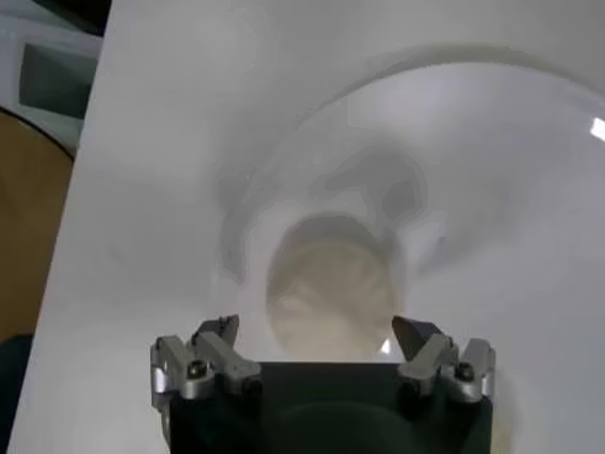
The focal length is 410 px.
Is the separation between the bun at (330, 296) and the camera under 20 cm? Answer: no
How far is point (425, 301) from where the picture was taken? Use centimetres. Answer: about 26.8 cm
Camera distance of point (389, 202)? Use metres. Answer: about 0.266 m
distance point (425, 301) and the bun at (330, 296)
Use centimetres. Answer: about 6.3 cm
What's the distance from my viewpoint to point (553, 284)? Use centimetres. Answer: about 26.3 cm
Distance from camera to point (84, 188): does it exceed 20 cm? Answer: yes
